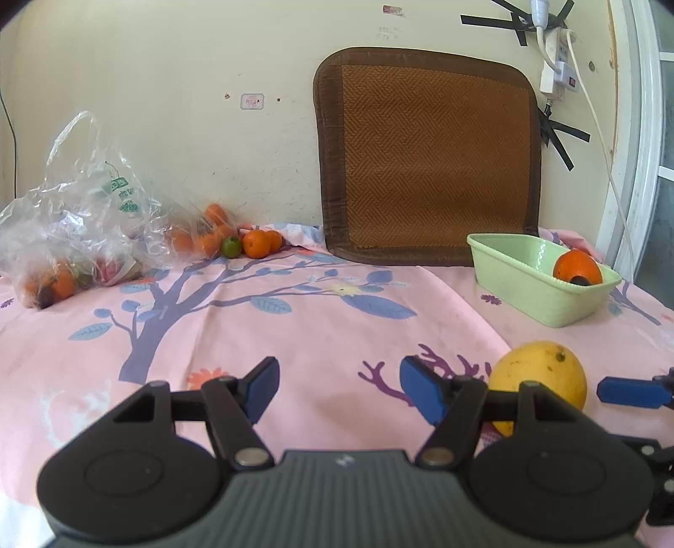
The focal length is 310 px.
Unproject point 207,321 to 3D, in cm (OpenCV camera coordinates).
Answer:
(-11.3, 2.6, 24.1)

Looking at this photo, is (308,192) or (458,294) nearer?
(458,294)

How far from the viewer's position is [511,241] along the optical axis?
39.8cm

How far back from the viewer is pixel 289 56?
35.7 centimetres

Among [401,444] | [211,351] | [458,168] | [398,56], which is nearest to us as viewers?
[401,444]

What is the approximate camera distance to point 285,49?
35.1 centimetres

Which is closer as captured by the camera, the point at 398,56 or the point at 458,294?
the point at 458,294

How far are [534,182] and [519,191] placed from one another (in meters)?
0.041

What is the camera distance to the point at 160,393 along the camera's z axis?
3.28 inches

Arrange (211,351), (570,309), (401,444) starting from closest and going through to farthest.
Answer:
(401,444), (211,351), (570,309)

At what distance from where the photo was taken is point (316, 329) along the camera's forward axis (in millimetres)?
250

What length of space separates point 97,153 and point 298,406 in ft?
1.287

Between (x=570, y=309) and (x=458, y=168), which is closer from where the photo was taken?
(x=570, y=309)

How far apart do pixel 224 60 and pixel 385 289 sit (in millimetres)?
399

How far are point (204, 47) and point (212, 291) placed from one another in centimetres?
37.0

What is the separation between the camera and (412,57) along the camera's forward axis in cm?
36.6

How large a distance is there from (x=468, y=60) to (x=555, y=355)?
46.9 cm

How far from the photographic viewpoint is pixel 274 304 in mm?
283

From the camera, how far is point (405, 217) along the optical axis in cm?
48.0

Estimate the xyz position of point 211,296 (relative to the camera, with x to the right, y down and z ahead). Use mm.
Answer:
(-127, 6, 282)

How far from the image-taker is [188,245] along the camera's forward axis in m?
0.350

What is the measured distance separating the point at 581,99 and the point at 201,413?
75.8 centimetres

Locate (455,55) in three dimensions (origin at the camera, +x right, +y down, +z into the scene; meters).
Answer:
(0.174, -0.368, 0.370)
